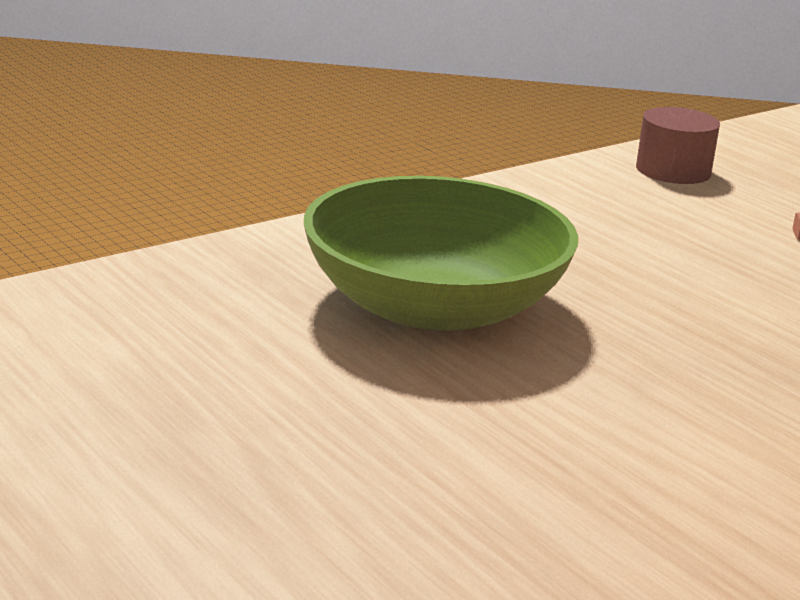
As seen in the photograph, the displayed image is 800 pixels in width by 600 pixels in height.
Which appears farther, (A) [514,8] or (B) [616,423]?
(A) [514,8]

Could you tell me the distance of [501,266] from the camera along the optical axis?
1.661 feet

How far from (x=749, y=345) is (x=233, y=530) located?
205 mm

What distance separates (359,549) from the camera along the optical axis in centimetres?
35.9

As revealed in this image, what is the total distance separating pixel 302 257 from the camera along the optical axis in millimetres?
520

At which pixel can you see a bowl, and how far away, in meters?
[439,248], 0.517 meters

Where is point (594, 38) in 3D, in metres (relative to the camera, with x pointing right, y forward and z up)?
(0.470, 3.361, 0.632)

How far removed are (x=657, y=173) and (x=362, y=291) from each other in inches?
8.51

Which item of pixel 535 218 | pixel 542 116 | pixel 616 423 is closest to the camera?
pixel 616 423

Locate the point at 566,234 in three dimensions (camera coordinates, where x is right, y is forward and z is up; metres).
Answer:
(0.058, 0.483, 0.023)

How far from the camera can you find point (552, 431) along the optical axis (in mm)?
418

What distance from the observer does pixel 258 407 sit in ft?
1.376

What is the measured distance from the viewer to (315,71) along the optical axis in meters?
3.371

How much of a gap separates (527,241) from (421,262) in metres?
0.040

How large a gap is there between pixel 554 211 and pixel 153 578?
218mm

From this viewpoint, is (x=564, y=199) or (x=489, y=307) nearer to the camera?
(x=489, y=307)

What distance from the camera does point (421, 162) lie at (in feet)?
9.345

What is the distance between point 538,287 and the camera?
17.82 inches
